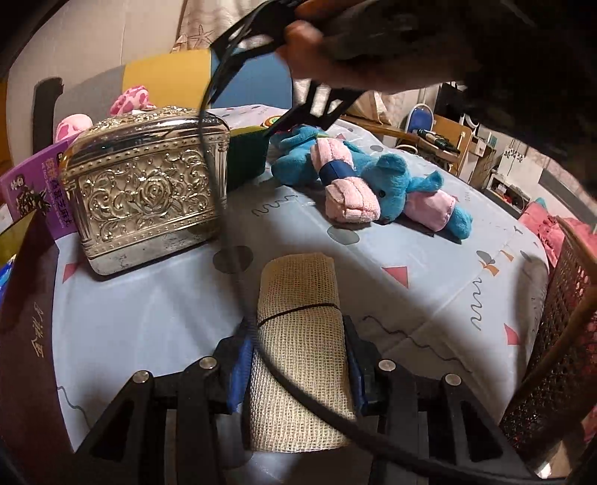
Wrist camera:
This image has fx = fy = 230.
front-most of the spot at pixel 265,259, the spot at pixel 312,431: the spot at pixel 312,431
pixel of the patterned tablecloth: 428,261
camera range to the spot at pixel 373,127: 34.5 in
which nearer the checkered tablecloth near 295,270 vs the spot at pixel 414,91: not in this picture
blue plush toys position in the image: 373,186
